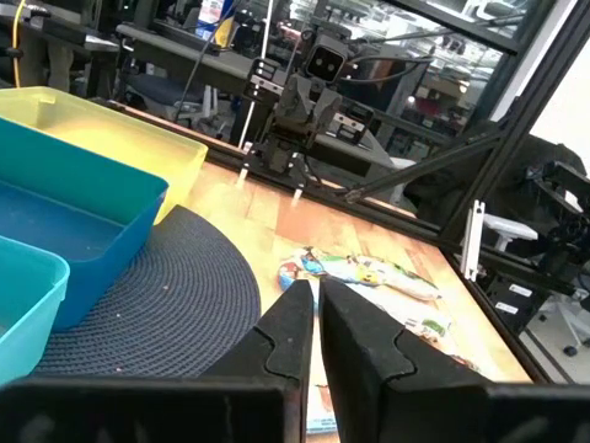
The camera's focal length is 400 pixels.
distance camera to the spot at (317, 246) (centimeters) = 58
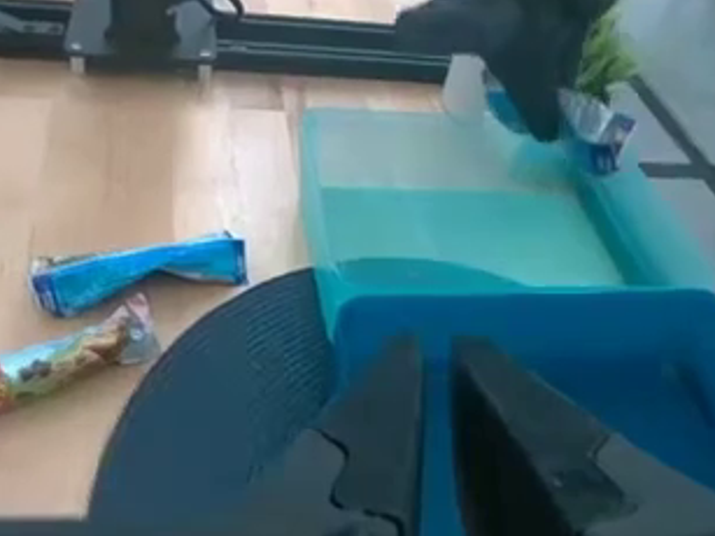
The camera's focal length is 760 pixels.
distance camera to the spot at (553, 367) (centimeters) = 51
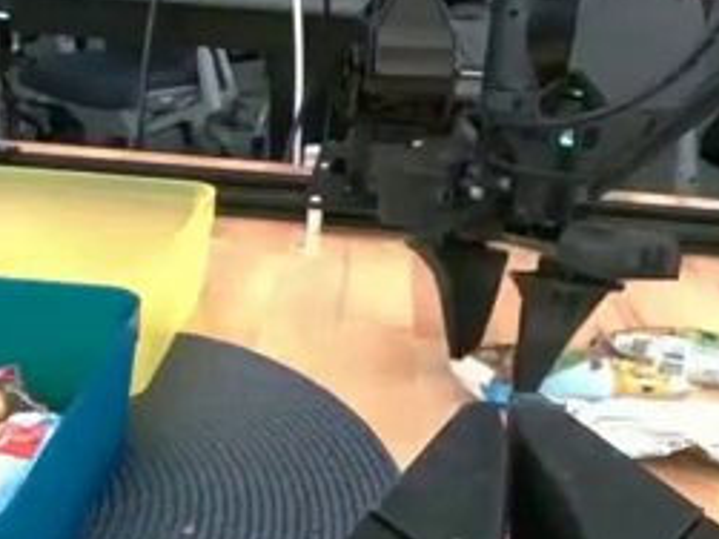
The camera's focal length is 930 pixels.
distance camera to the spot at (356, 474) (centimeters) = 42
